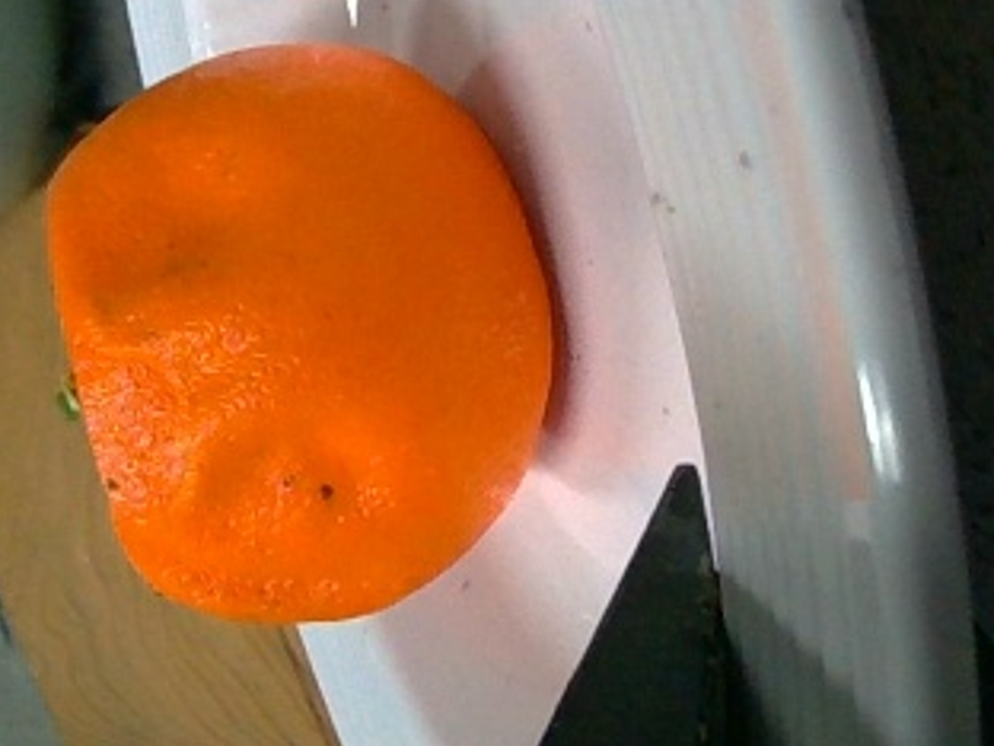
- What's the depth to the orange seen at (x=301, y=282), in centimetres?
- ~14.0 centimetres.
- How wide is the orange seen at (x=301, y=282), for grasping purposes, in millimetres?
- ~55 millimetres.
